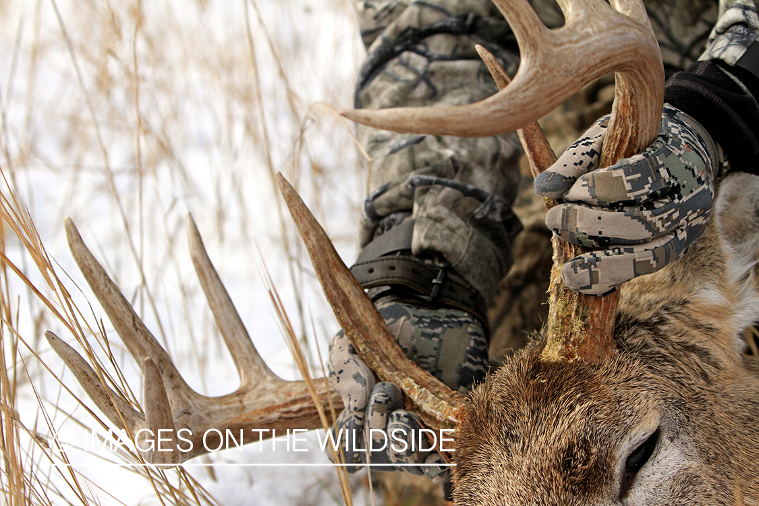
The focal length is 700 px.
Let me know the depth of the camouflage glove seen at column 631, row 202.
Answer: 45.2 cm
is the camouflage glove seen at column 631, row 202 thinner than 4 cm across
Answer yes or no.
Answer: No
